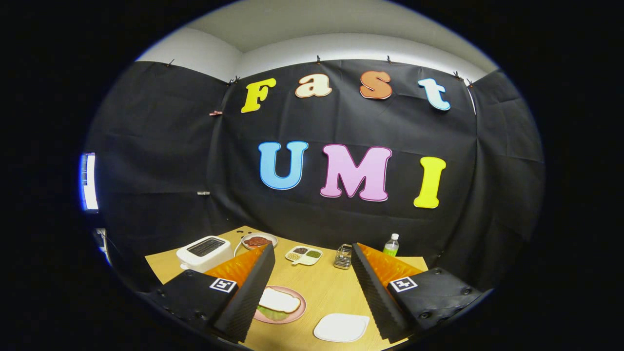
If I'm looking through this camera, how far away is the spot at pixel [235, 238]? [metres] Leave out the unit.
0.810
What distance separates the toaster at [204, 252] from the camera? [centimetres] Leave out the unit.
36.1
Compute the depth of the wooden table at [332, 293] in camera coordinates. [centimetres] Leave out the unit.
42.1
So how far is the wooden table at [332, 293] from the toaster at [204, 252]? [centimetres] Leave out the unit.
44.9
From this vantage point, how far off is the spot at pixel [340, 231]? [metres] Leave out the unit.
0.806
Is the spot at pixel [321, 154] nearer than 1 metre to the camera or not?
yes
